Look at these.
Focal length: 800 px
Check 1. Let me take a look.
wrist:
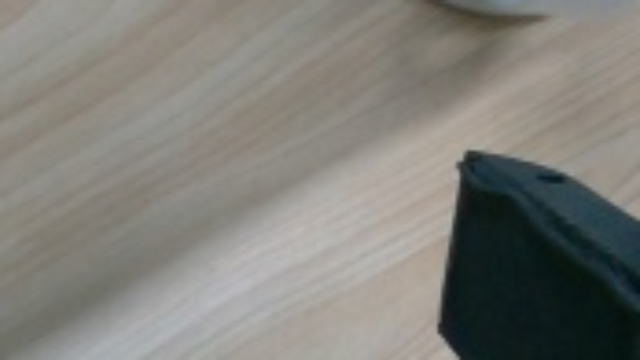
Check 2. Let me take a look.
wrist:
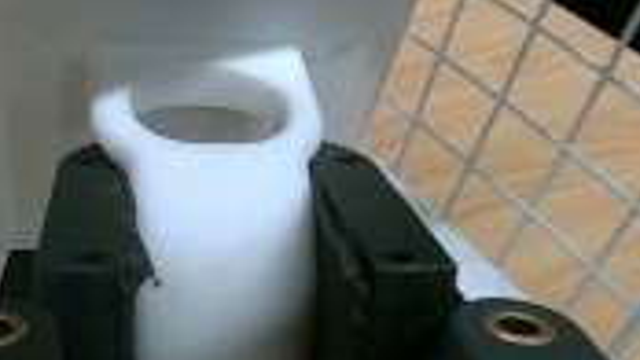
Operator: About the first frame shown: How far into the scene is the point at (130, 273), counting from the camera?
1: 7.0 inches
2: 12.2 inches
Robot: 1: 7.0 inches
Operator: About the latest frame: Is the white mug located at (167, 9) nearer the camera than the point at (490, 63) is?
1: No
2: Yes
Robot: 2: Yes
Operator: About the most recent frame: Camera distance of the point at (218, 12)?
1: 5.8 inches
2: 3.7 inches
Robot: 2: 3.7 inches
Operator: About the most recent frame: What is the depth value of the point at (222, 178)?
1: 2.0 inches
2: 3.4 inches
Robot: 2: 3.4 inches
